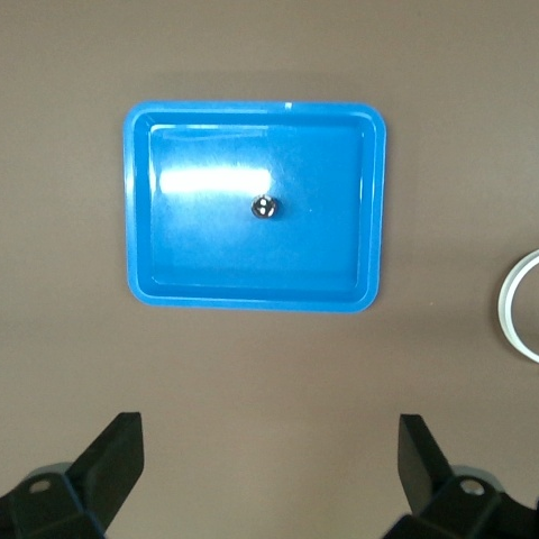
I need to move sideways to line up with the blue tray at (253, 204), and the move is 45 millimeters to the left.
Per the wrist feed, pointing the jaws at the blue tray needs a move up.
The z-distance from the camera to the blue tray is 539 millimeters.
